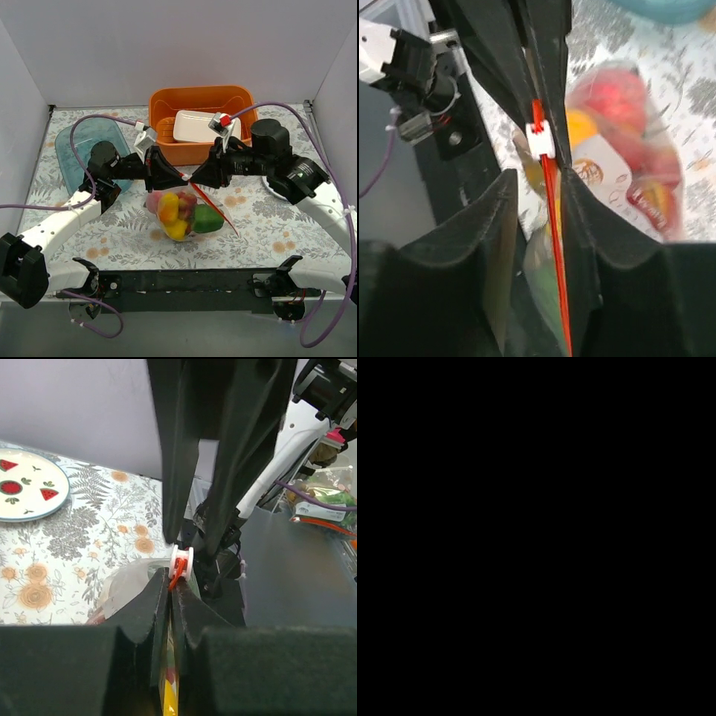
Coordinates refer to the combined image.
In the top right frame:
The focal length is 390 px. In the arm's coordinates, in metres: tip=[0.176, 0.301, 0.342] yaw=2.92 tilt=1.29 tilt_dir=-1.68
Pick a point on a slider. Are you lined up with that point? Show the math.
Slider: at (538, 140)
Where the gripper would land, going straight down: (649, 249)
Error right in the picture ≈ -0.002 m
Error up in the picture ≈ 0.017 m
Picture right, in the arm's axes = (cos(yaw), sin(yaw)) = (cos(2.92), sin(2.92)) = (-0.976, 0.220)
Picture up, in the arm's axes = (-sin(yaw), cos(yaw)) = (-0.220, -0.976)
Move = error right * picture right + error up * picture up = -0.002 * (-0.976, 0.220) + 0.017 * (-0.220, -0.976) = (-0.002, -0.017) m
Target = tip + move = (0.176, 0.301) + (-0.002, -0.017) = (0.174, 0.284) m
Distance to move = sqrt((-0.002)^2 + (-0.017)^2) = 0.017 m
Lined up (within 0.02 m)? 0.017 < 0.02, so yes
